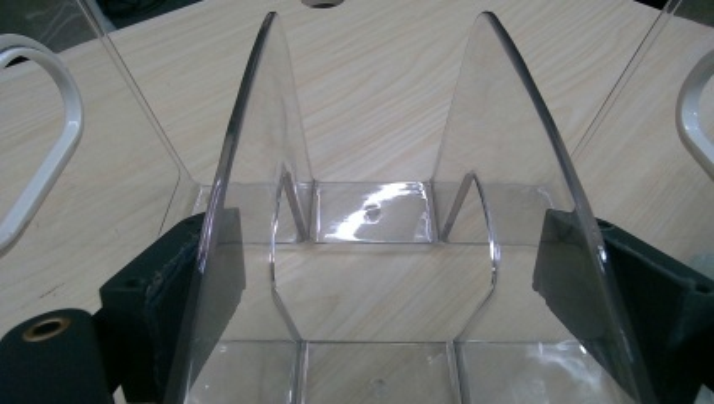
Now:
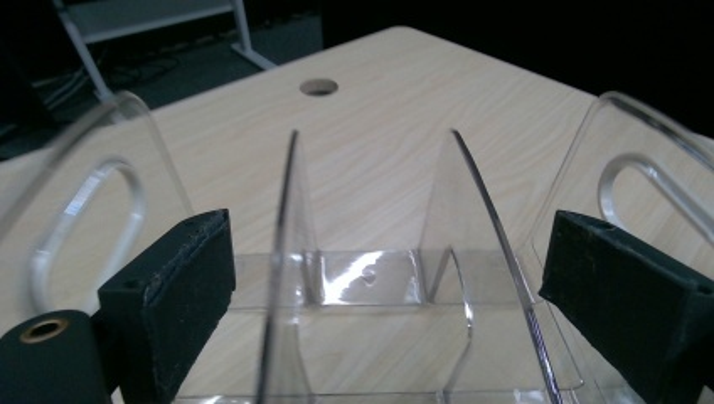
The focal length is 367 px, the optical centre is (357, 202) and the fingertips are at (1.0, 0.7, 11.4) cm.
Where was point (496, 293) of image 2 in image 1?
[524, 232]
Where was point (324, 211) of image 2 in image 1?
[323, 137]
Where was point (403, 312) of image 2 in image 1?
[411, 251]
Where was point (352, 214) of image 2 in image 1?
[356, 141]
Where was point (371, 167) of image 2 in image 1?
[380, 88]
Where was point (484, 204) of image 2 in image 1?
[532, 105]
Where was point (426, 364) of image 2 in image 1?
[436, 311]
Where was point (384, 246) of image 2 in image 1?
[392, 177]
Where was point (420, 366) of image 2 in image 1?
[428, 313]
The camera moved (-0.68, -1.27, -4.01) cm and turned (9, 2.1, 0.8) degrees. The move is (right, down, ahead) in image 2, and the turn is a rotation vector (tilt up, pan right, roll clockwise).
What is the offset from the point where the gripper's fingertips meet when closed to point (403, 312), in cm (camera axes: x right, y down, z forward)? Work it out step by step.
Match in image 1: (411, 251)
Lens distortion: small
Without the rotation = (411, 251) rotated by (-9, -2.1, -0.8) degrees = (400, 310)
Parallax in x = 400 - 403 = -3 px, too small to triangulate
Estimated depth ~ 25.0 cm
Right of the camera = (x - centre x) * depth / focal length = (403 - 357) * 25.0 / 367 = 3.1 cm
Down from the camera = (y - centre y) * depth / focal length = (312 - 202) * 25.0 / 367 = 7.5 cm
From the fingertips = (right, down, depth) - fingertips = (3.1, 7.5, 25.0) - (1.0, 0.7, 11.4) = (2.1, 6.8, 13.6) cm
Between the fingers? no
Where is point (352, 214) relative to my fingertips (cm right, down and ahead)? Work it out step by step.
Match in image 1: (356, 141)
Lens distortion: small
Without the rotation = (356, 141) rotated by (-9, -2.1, -0.8) degrees = (342, 199)
Parallax in y = 199 - 214 = -15 px
Pixels from centre = 199 - 202 = -3 px
Depth = (focal length * move down - pixels from centre * move ahead) / parallax = (367 * (-1.27) - (-3) * (-4.01)) / (-15) = (-466.09 - 12.03) / (-15) = -478.12 / (-15) = 31.9 cm
Right of the camera = (x - centre x) * depth / focal length = (352 - 357) * 31.9 / 367 = -0.4 cm
Down from the camera = (y - centre y) * depth / focal length = (214 - 202) * 31.9 / 367 = 1.0 cm
From the fingertips = (right, down, depth) - fingertips = (-0.4, 1.0, 31.9) - (1.0, 0.7, 11.4) = (-1.4, 0.3, 20.5) cm
Between the fingers? no
